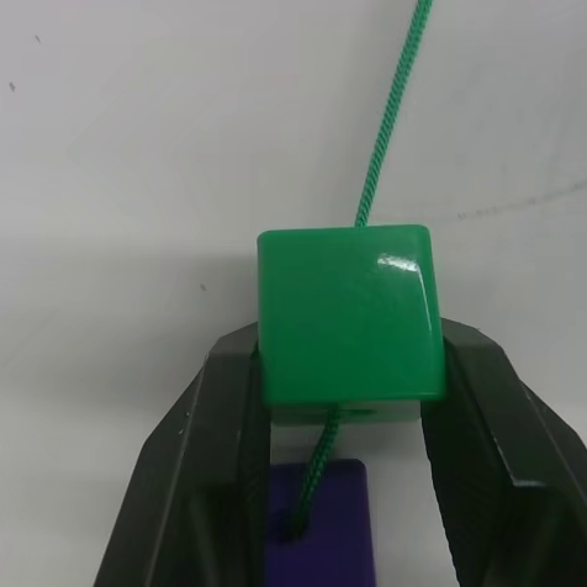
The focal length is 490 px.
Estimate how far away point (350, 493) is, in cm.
8.9
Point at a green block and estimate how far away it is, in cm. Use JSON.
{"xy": [352, 339], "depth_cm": 7.5}
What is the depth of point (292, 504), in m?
0.089
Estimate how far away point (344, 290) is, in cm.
7.7
